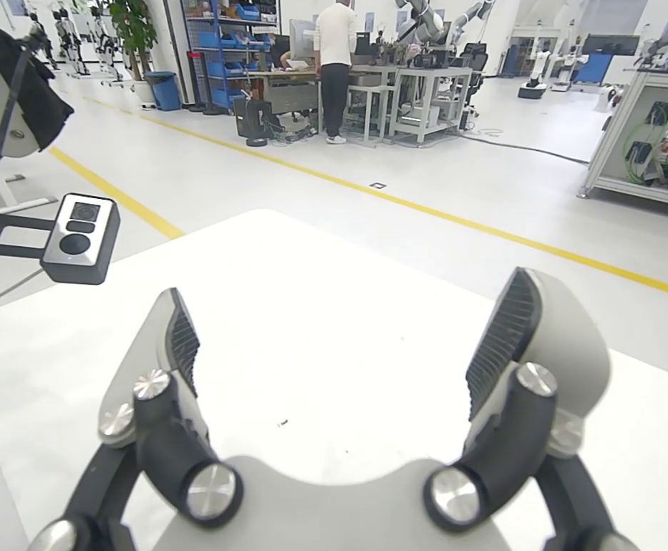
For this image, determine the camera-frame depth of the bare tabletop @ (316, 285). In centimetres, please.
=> 58.7 centimetres
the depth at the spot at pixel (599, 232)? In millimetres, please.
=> 2223 millimetres
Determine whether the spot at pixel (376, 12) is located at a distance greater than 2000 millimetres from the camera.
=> yep
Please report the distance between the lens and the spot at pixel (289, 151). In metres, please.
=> 3.588 metres
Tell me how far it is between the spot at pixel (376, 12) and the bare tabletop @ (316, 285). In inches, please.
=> 199.7 inches
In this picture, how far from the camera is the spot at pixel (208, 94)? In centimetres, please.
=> 469.0 centimetres
